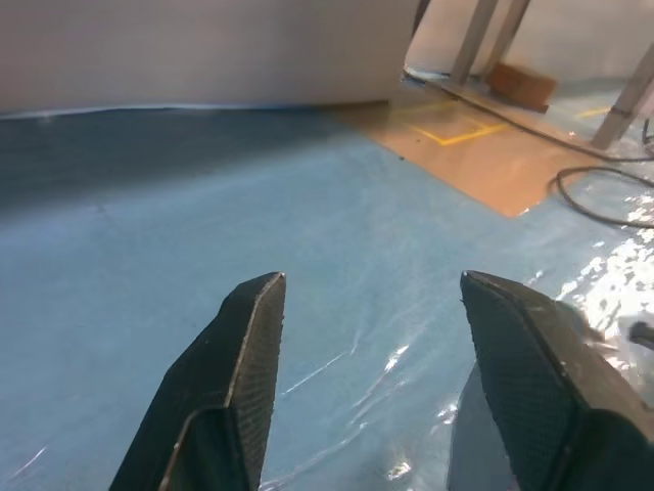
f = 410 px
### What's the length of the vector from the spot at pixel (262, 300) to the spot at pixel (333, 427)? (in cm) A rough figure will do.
15 centimetres

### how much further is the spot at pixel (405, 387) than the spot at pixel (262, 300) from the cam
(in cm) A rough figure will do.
15 centimetres

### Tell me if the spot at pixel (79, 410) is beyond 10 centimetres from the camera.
Yep

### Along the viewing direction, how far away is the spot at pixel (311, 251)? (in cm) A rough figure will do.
33 centimetres

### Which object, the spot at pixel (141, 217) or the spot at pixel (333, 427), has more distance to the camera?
The spot at pixel (141, 217)

